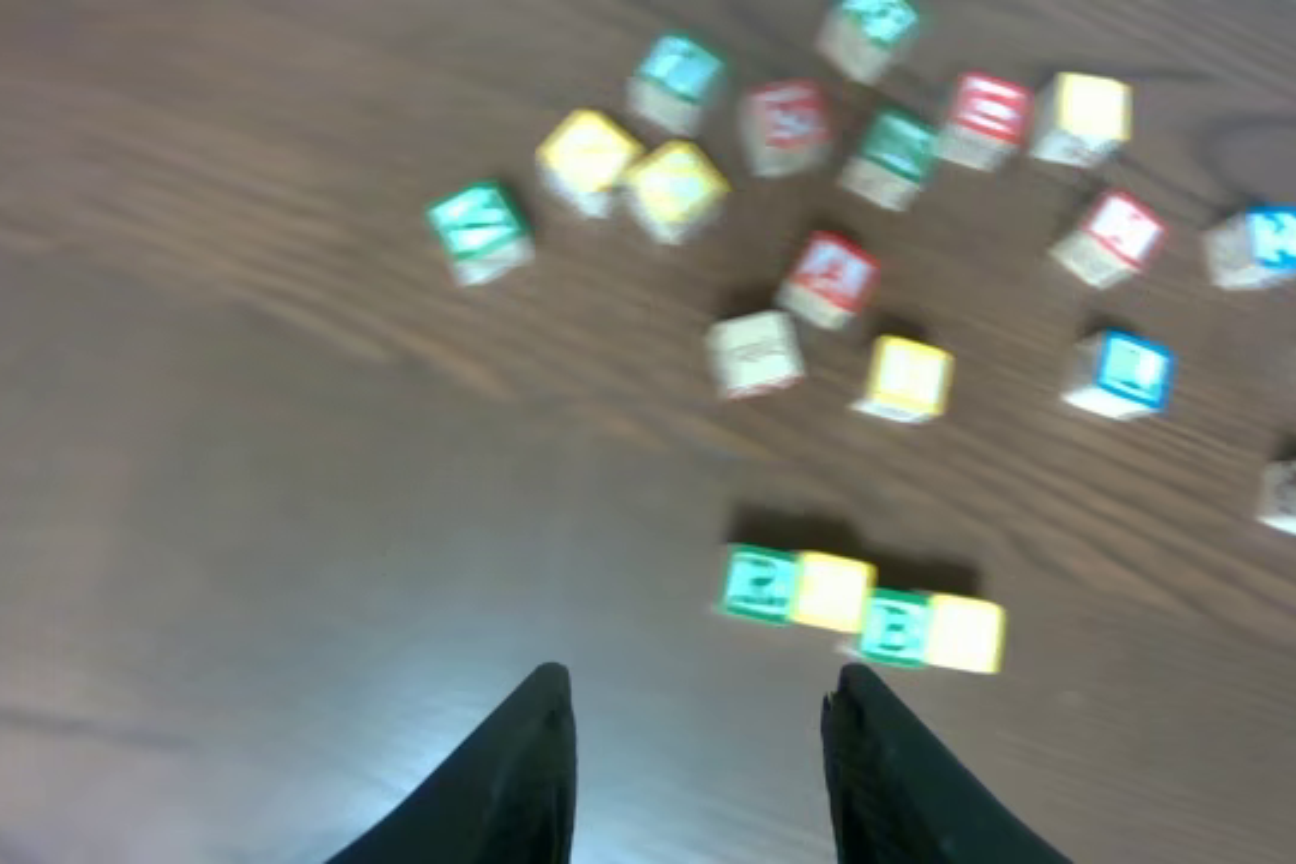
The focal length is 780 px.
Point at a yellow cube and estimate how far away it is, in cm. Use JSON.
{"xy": [968, 620], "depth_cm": 33.6}
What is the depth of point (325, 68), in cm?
37.1
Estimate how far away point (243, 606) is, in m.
0.34
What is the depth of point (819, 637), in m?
0.36
